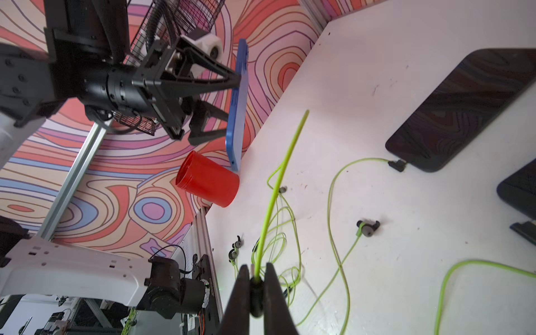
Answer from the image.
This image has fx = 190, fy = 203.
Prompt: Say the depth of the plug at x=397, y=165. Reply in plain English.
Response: The z-distance from the camera to the plug at x=397, y=165 is 0.251 m.

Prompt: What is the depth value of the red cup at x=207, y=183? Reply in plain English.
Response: The depth of the red cup at x=207, y=183 is 0.514 m.

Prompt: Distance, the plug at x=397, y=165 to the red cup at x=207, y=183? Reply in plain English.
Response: Measured point to point, the plug at x=397, y=165 and the red cup at x=207, y=183 are 0.421 m apart.

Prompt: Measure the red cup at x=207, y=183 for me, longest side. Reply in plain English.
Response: End to end, the red cup at x=207, y=183 spans about 0.184 m.

